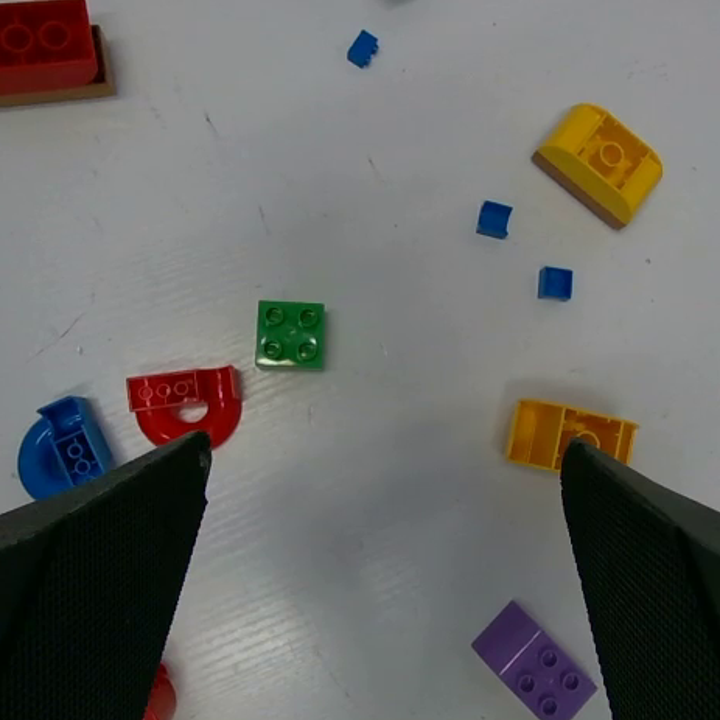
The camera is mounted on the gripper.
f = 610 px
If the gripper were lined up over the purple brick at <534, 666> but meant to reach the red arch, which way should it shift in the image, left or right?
left
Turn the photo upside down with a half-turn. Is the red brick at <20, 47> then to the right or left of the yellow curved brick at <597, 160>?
right
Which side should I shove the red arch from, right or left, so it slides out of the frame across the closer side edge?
right
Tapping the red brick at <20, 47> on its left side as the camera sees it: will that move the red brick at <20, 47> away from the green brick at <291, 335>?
no
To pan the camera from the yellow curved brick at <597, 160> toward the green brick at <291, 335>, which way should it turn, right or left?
left
